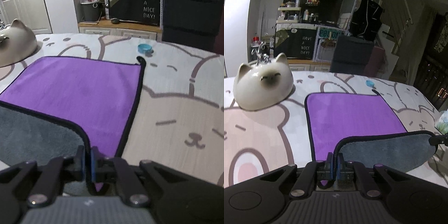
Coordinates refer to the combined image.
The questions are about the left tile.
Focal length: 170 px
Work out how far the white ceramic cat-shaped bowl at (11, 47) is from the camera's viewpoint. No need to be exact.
The white ceramic cat-shaped bowl at (11, 47) sits about 39 centimetres away.
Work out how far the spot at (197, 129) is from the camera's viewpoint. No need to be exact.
The spot at (197, 129) sits about 26 centimetres away.
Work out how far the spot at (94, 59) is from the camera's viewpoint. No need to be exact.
The spot at (94, 59) sits about 40 centimetres away.
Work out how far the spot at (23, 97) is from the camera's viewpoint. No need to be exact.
The spot at (23, 97) sits about 32 centimetres away.
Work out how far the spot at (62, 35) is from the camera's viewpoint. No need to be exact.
The spot at (62, 35) sits about 53 centimetres away.
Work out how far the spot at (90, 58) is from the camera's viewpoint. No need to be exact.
The spot at (90, 58) sits about 41 centimetres away.
